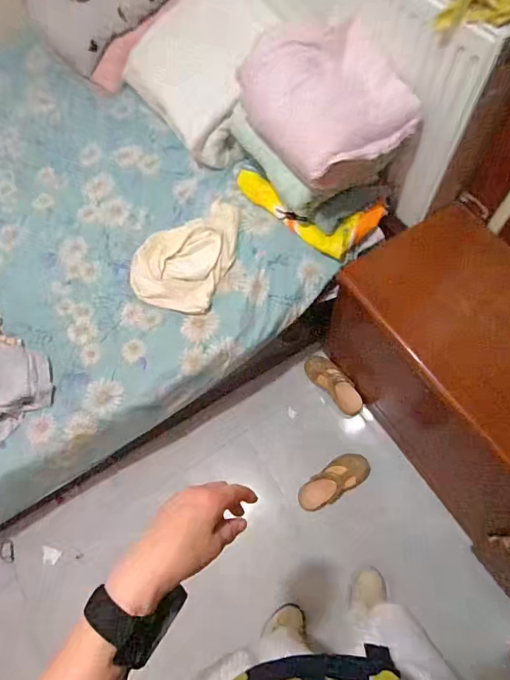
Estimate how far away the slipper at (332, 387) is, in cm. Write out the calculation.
Opposite edges: (308, 358), (361, 410)
Real size across the view ≈ 25.5 cm
Size in the image = √((361 - 308)² + (410 - 358)²) = 74 px
Focal length ≈ 420 px
Distance from the camera = focal length × real size / size in the image = 420 × 25.5 / 74 = 144.7 cm
